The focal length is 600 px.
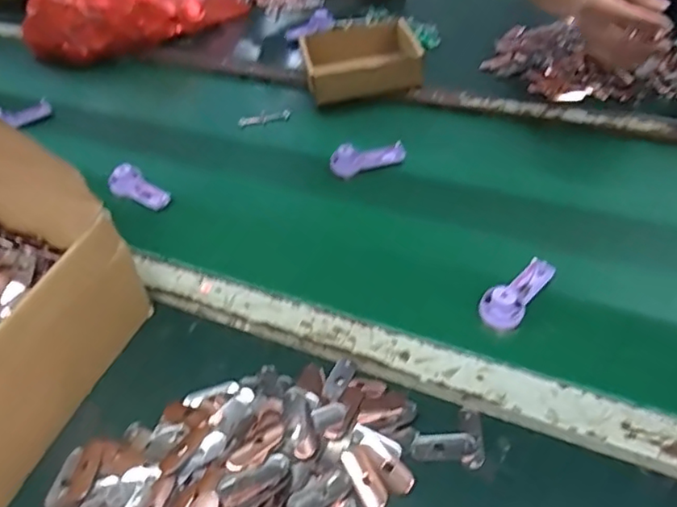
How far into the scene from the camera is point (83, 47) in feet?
3.34

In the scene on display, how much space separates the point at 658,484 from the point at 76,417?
1.566ft

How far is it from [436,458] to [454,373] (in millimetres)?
80

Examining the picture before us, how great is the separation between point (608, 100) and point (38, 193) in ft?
2.30

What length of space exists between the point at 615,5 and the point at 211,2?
0.69m

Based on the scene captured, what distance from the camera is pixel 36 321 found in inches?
18.12

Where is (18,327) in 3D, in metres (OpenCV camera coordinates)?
(-0.236, 0.055, 0.446)

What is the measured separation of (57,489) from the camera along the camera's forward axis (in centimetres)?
48.0

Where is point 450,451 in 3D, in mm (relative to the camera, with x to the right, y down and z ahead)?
(88, 156, 470)

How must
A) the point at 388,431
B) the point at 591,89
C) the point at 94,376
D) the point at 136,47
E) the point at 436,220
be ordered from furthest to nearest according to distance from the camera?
the point at 136,47 → the point at 591,89 → the point at 436,220 → the point at 94,376 → the point at 388,431

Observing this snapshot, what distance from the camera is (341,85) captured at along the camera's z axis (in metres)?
0.84

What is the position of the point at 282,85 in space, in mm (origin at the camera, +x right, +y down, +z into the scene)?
(-86, -262, 922)

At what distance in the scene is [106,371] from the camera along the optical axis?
21.89 inches

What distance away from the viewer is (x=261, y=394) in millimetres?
517

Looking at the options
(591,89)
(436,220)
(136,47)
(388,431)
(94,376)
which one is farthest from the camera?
(136,47)

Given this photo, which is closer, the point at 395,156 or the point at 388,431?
the point at 388,431

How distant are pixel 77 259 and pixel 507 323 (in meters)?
0.38

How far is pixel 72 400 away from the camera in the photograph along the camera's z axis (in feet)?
1.70

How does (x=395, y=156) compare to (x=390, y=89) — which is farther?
(x=390, y=89)

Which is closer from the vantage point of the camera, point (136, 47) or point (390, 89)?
point (390, 89)

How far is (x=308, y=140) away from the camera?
0.81m

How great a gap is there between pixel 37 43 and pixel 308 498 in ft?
3.14

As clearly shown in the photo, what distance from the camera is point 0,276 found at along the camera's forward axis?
56.1 centimetres
